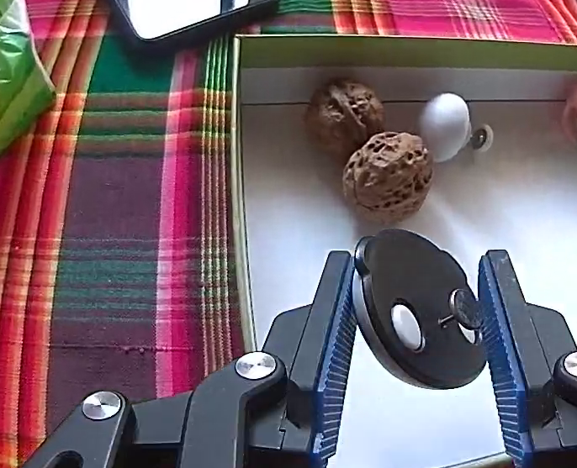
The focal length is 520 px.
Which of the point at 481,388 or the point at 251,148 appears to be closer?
the point at 481,388

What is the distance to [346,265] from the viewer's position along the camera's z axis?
0.113 metres

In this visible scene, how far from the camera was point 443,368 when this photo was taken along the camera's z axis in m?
0.108

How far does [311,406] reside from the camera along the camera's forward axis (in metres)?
0.079

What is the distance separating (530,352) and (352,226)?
0.100 meters

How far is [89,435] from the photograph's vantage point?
7.2 centimetres

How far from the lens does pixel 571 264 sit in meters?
0.168

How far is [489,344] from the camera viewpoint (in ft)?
0.314

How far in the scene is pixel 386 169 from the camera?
154mm

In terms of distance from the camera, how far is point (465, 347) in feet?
0.366

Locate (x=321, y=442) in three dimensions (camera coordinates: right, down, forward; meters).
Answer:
(0.004, 0.033, 0.077)

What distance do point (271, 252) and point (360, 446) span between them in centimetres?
6.7

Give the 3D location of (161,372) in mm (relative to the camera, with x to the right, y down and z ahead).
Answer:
(-39, 42, 151)

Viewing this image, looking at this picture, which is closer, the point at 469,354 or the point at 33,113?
the point at 469,354

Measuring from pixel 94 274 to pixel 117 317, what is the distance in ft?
0.057

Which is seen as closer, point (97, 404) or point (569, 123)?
point (97, 404)

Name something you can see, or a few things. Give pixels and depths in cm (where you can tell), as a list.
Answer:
- black round disc (418, 324): 10.8 cm
- shallow white tray (241, 236)

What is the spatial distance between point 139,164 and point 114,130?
0.065 ft
